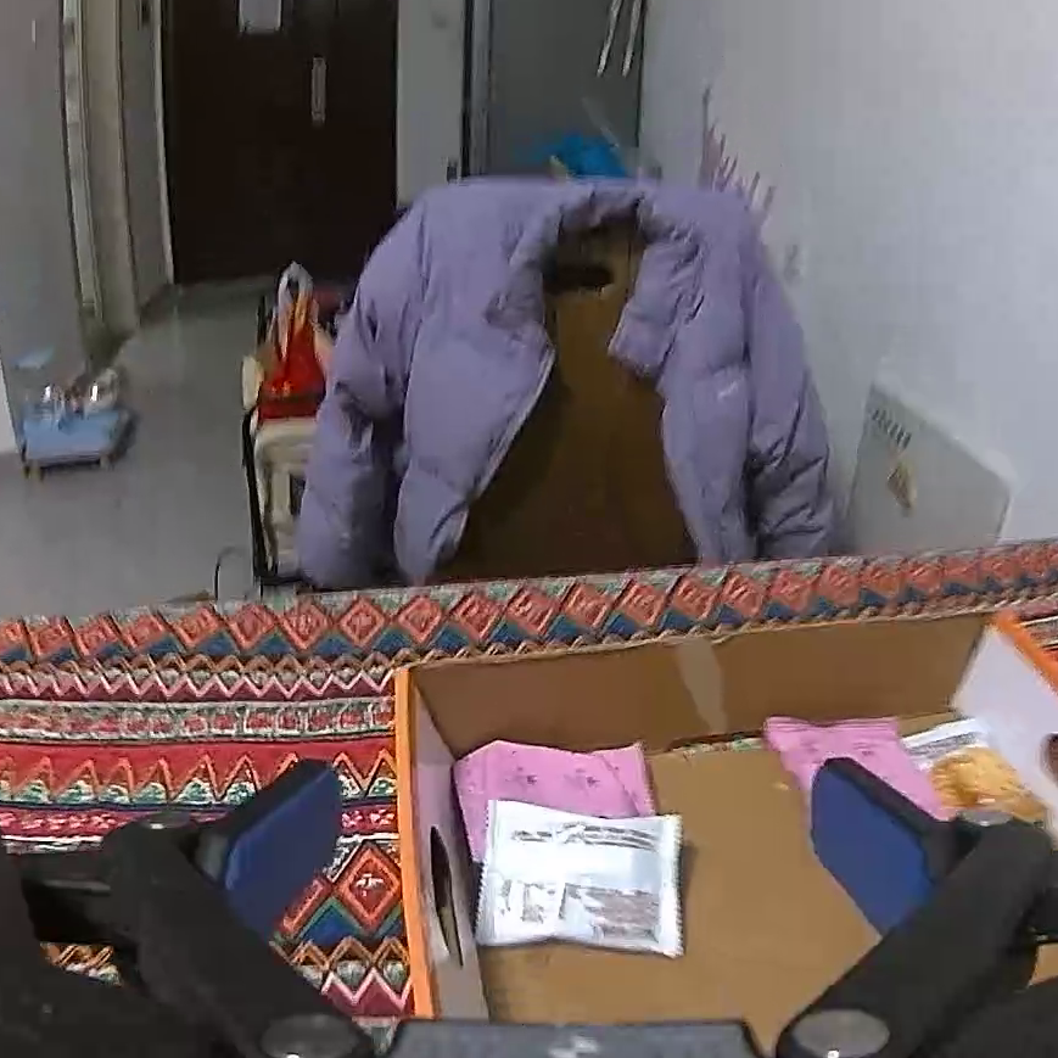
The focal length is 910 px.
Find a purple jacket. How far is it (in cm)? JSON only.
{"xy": [475, 328], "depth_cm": 110.5}
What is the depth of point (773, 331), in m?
1.18
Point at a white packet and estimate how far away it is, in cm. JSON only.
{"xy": [578, 890], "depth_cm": 36.0}
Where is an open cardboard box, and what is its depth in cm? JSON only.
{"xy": [707, 676], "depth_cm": 45.5}
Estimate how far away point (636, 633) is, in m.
0.57
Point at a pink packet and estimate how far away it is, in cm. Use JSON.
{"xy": [549, 778], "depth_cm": 42.0}
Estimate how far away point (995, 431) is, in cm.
121.8
